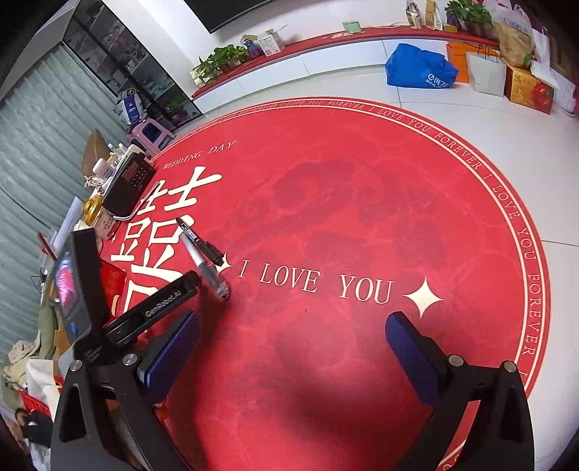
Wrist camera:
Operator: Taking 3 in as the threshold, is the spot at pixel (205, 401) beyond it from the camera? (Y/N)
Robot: Y
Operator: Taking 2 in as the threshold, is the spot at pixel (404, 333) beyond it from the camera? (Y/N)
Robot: Y
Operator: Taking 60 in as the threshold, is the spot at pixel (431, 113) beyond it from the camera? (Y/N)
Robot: N
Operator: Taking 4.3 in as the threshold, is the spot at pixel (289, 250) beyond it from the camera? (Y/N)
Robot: Y
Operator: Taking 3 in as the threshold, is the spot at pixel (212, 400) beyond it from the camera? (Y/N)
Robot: Y
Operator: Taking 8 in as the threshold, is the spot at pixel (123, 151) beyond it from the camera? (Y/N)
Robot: Y
